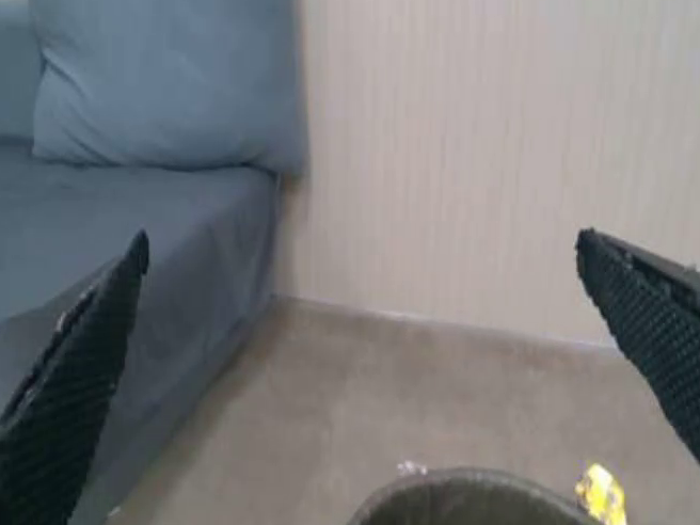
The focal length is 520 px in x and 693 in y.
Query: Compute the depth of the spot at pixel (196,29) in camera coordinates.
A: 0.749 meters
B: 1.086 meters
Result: B
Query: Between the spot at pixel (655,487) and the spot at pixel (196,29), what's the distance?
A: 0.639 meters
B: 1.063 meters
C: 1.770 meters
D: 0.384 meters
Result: B
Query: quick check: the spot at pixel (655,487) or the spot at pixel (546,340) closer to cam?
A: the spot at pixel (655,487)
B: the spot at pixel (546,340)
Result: A
